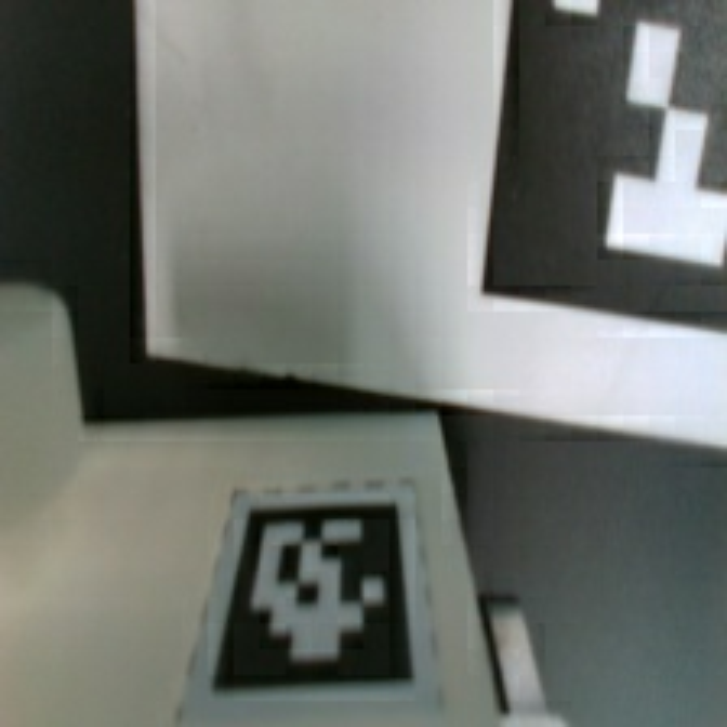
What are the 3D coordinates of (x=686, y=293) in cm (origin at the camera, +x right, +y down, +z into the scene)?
(5.2, -0.6, 8.4)

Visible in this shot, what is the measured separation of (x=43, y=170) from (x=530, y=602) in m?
0.092

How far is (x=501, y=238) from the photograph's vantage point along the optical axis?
82 millimetres

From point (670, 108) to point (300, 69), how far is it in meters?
0.056

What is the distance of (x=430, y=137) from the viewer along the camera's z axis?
0.258 feet

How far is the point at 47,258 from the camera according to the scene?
0.082 metres

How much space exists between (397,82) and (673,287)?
0.049 m

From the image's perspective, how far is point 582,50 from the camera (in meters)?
0.077

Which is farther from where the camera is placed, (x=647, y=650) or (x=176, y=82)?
(x=647, y=650)

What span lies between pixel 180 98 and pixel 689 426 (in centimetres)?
8.9

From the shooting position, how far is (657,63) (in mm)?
77

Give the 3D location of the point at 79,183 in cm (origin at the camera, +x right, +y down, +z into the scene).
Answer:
(-4.5, -1.5, 8.0)

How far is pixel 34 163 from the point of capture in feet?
0.260

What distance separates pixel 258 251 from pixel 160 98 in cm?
1.9

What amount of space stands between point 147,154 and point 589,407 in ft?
0.247

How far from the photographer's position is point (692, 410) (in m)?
0.088

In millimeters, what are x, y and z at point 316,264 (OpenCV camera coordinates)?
(-8, -8, 82)

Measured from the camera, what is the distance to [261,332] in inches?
3.33

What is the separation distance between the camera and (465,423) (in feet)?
0.289
